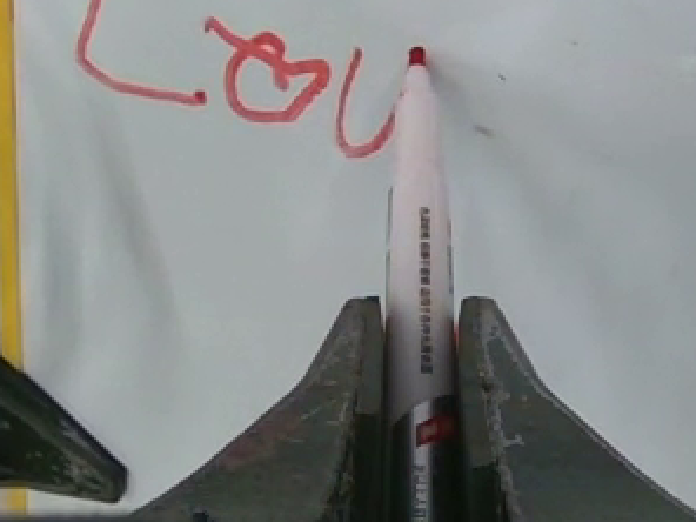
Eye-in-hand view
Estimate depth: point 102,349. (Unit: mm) 269 millimetres
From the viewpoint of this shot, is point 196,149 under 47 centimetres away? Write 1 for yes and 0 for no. 1
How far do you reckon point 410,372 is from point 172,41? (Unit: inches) 5 inches
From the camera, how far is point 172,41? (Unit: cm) 21 centimetres
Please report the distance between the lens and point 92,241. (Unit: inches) 10 inches
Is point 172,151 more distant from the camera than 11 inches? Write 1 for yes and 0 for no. 0
